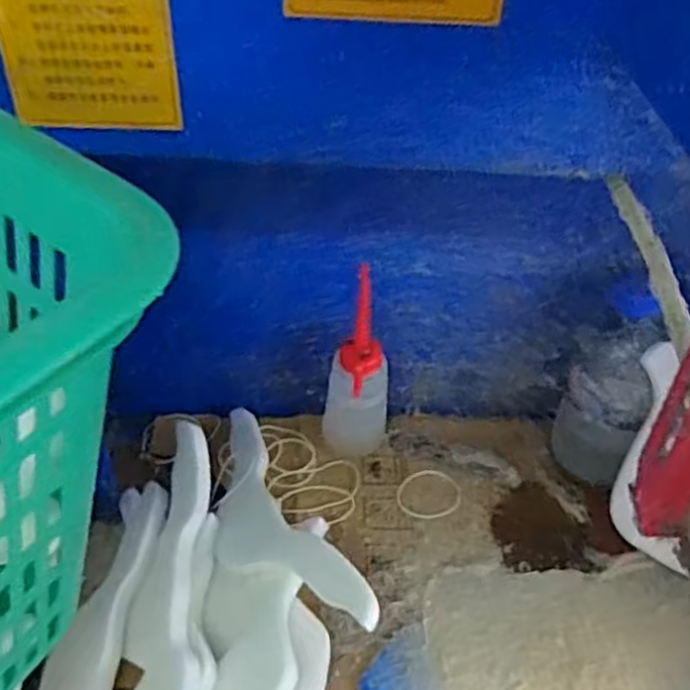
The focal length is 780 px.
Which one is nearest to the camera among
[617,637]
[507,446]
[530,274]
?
[617,637]

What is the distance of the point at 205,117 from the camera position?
0.392 meters

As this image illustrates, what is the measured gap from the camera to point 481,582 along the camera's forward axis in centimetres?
55.8

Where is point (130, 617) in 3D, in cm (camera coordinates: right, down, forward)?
(-14.1, 17.9, 50.8)

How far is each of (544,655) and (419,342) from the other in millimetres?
252

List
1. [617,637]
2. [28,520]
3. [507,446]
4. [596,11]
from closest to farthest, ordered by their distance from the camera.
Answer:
[28,520]
[596,11]
[617,637]
[507,446]

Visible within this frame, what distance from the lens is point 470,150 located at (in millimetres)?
405

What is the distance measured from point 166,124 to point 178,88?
0.066 feet

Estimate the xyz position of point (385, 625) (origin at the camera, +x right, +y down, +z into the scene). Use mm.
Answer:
(28, 193, 530)

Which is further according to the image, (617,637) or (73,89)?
(617,637)

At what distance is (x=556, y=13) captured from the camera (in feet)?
1.191

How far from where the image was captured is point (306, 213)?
0.557 metres

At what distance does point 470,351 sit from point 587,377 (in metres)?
0.098

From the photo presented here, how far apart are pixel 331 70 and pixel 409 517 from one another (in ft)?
1.155

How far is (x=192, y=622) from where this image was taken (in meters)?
0.493

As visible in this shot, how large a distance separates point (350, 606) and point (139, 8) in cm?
34.4

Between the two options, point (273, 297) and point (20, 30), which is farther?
point (273, 297)

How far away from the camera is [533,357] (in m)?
0.645

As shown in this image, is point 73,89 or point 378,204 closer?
point 73,89

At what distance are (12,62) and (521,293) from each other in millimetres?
381

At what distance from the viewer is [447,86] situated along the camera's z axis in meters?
0.386

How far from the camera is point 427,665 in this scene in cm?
50.6

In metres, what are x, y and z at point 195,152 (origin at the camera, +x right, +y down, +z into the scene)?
(-0.076, -0.099, 0.402)
